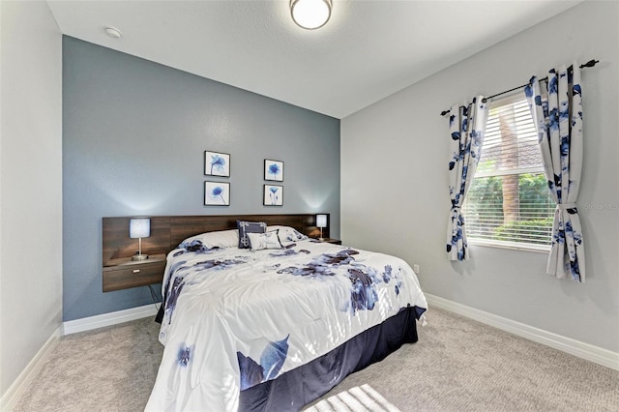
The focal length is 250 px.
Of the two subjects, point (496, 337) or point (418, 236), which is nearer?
point (496, 337)

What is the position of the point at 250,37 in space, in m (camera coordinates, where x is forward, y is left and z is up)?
(2.43, 0.58, 1.64)

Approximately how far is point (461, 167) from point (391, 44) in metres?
1.48

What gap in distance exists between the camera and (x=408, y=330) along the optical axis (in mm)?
2188

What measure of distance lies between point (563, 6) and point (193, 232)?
416 centimetres

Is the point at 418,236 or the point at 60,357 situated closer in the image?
the point at 60,357

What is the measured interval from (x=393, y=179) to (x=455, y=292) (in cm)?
162

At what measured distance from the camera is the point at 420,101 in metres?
3.24

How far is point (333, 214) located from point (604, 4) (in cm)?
363

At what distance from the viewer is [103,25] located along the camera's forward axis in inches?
91.2

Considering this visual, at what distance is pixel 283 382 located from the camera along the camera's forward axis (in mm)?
1436

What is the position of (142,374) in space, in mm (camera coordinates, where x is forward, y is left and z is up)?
(1804, 1199, -1213)

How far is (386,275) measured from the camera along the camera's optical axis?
207 cm

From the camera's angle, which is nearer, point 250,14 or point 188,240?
point 250,14

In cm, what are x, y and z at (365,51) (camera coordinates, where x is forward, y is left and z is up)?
(264, -58, 162)

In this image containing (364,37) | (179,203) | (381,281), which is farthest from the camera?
(179,203)

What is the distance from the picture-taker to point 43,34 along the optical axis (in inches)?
79.4

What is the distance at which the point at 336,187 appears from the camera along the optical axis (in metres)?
4.59

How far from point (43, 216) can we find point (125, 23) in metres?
1.82

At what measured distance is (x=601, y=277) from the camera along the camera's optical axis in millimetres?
1942

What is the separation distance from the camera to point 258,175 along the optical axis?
3672mm

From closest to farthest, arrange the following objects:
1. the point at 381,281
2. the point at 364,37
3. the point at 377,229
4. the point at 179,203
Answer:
the point at 381,281 → the point at 364,37 → the point at 179,203 → the point at 377,229

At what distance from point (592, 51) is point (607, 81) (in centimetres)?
28
